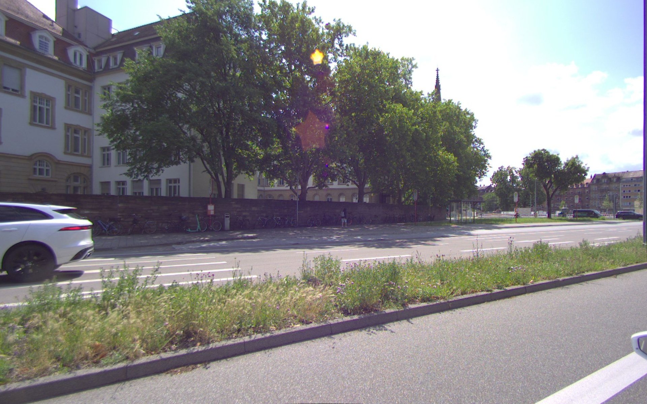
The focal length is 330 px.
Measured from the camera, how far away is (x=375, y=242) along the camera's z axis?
52.1ft

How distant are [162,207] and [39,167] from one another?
21.6 m

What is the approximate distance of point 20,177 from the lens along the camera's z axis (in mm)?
29415

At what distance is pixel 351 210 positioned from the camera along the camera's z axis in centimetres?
3395

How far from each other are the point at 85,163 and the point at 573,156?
216 ft

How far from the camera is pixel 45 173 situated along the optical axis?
31328 millimetres

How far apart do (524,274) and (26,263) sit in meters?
9.96

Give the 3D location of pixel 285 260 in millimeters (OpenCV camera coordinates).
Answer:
(-1208, 1577, 9803)

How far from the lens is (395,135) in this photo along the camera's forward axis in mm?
24726

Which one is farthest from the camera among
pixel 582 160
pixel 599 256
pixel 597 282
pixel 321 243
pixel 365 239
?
pixel 582 160

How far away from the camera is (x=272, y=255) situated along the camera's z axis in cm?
1102

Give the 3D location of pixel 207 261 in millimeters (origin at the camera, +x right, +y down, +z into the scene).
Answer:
(-3363, 1550, 9409)

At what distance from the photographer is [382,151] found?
96.6 feet

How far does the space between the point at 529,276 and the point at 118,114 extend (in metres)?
21.6

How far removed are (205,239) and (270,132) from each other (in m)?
7.50

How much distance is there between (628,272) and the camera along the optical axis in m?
7.61

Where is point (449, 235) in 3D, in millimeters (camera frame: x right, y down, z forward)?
(7813, 1902, 21096)

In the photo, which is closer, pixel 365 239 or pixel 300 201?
pixel 365 239

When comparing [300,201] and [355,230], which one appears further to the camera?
[300,201]

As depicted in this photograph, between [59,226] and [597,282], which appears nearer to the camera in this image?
[597,282]

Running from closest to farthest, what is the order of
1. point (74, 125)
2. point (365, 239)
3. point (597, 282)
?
point (597, 282)
point (365, 239)
point (74, 125)

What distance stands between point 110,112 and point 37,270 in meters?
15.1

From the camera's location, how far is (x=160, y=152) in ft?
59.4
